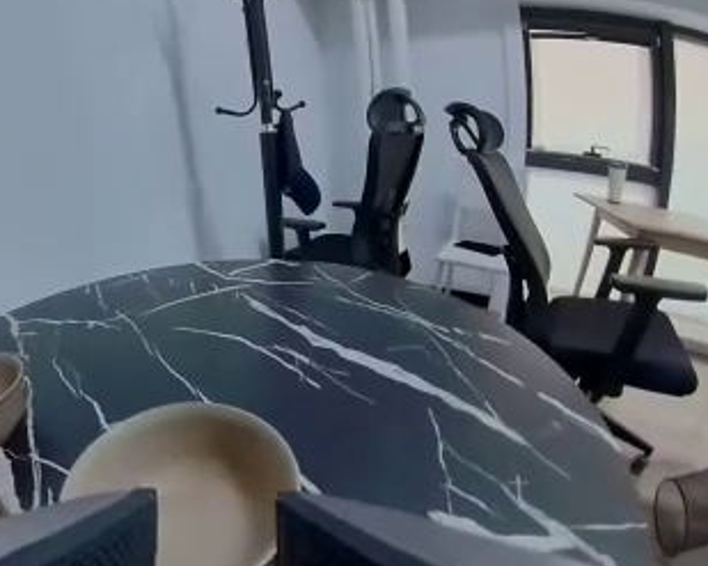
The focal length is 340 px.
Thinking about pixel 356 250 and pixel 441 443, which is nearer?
pixel 441 443

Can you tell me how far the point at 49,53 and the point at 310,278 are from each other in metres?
0.836

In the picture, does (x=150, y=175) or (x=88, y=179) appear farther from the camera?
(x=150, y=175)

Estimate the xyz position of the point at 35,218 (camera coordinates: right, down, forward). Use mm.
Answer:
(-706, -180, 565)

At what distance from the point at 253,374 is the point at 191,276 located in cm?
33.2

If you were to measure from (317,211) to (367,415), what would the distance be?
71.26 inches

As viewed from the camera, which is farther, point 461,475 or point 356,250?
point 356,250

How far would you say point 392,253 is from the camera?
152.7 cm

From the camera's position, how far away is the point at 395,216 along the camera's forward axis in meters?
1.541

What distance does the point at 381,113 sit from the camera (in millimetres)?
1307

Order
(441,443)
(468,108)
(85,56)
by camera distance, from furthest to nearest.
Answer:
(468,108) → (85,56) → (441,443)

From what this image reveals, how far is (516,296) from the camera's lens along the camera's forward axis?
46.41 inches

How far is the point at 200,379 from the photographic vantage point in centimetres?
28.2

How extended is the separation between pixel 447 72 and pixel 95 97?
179.2 centimetres

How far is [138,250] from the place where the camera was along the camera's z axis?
2.898ft

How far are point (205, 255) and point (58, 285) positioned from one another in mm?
585

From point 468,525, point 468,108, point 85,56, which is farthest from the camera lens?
point 468,108

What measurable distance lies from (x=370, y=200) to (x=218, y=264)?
839mm

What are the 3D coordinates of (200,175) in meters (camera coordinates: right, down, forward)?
(-0.512, -0.397, 1.119)

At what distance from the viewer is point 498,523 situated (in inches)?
7.24

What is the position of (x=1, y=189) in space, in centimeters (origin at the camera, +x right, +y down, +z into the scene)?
(-72.4, -24.3, 47.9)

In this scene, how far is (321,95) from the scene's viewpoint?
1.965m

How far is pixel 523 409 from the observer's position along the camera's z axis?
11.26 inches
